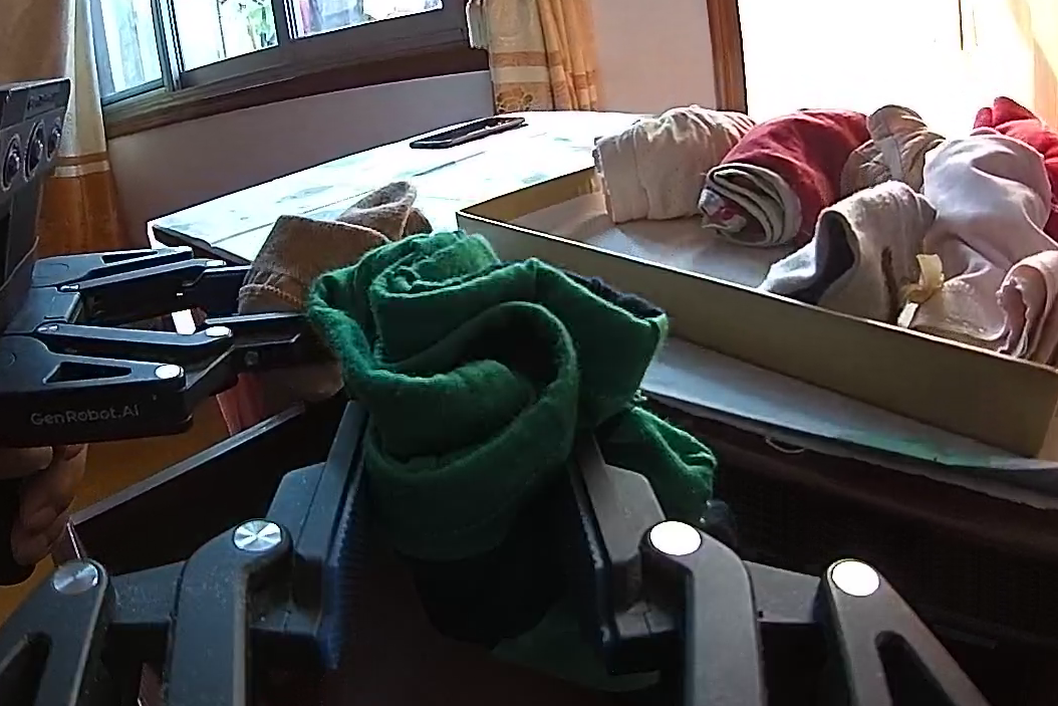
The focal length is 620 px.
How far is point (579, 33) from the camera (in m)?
1.251
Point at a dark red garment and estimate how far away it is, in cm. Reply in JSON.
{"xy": [805, 146], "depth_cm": 31.3}
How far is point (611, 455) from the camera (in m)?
0.107
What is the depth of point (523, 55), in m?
1.267
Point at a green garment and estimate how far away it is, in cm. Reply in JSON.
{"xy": [477, 364], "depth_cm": 9.3}
